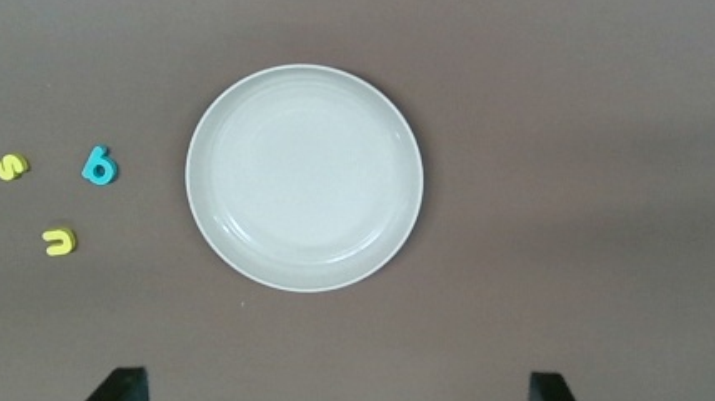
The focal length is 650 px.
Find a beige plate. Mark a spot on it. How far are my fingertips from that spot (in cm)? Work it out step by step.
Where the fingertips would meet: pixel (345, 386), depth ≈ 16.4 cm
Beige plate: pixel (304, 177), depth ≈ 56.0 cm
Forward = object depth - fingertip depth = 56.0 - 16.4 = 39.6 cm
Right of the fingertips ≈ -6.1 cm
Down from the fingertips ≈ -3.8 cm
Straight-line distance = √(forward² + right² + down²) = √(39.6² + (-6.1)² + (-3.8)²) = 40.2 cm
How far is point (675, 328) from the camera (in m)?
0.592
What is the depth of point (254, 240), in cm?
57.1
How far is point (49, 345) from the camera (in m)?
0.604
